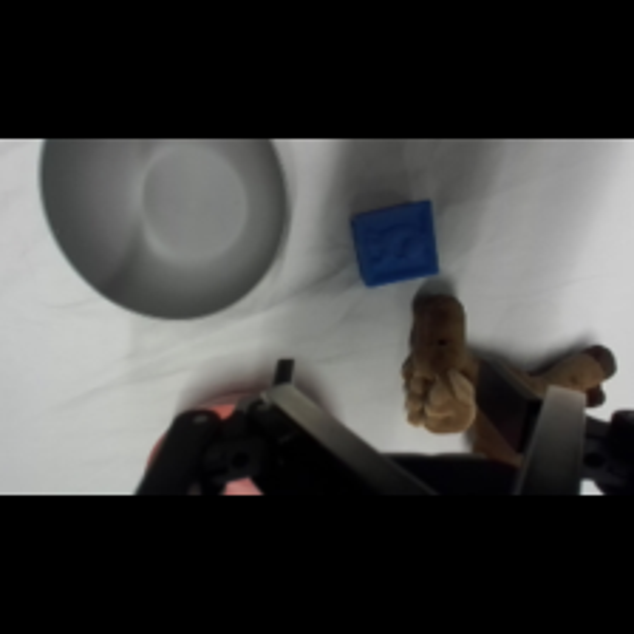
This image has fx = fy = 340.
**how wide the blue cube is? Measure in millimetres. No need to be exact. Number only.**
59

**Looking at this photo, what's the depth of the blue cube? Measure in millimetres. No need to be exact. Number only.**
260

